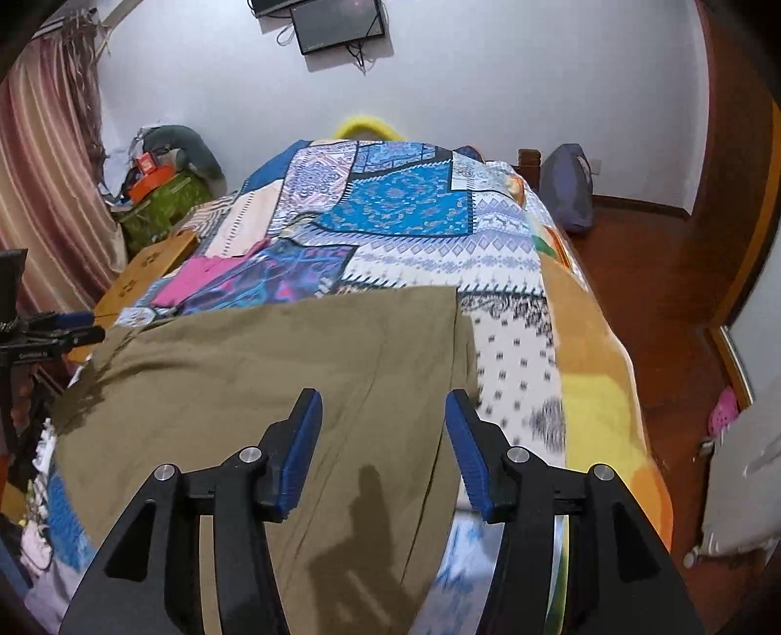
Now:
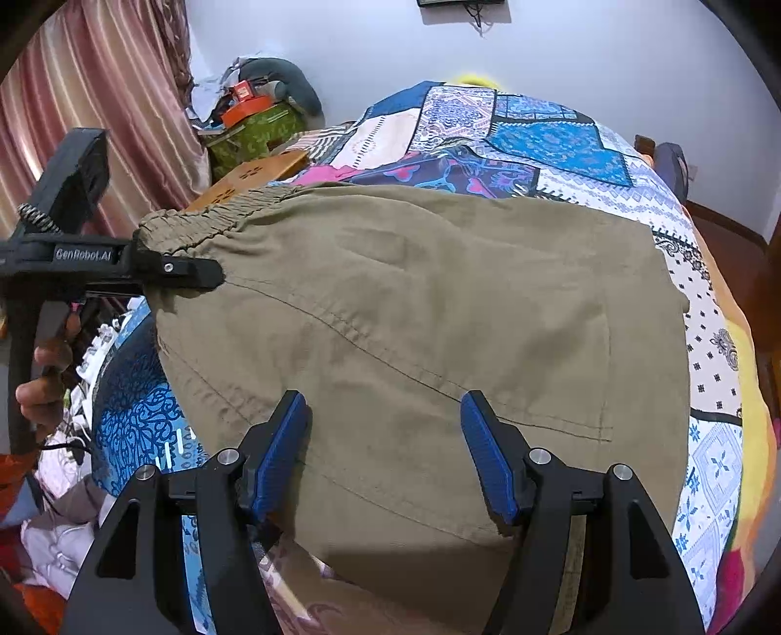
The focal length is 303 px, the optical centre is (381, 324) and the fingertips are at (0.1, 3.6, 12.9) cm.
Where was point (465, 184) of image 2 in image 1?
[275, 289]
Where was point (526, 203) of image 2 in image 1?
[315, 305]
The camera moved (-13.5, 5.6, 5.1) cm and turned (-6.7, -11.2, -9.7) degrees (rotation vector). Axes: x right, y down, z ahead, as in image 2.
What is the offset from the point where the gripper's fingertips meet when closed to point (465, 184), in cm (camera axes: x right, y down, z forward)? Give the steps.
In image 1: (275, 289)
Lens distortion: too large to triangulate
Depth ≈ 29.4 cm
Right of the camera ≈ 9.1 cm
Down from the camera ≈ -15.2 cm
Offset = (right, down, depth) - fingertips = (9.1, -15.2, 29.4) - (0.1, 3.6, 12.9) = (9.0, -18.8, 16.5) cm
Would the fingertips close on that exact spot? no
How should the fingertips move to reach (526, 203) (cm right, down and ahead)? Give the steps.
In image 1: (315, 305)
Lens distortion: too large to triangulate
Depth ≈ 23.7 cm
Right of the camera ≈ 13.2 cm
Down from the camera ≈ -11.0 cm
Offset = (right, down, depth) - fingertips = (13.2, -11.0, 23.7) - (0.1, 3.6, 12.9) = (13.1, -14.6, 10.8) cm
Would the fingertips close on that exact spot? no
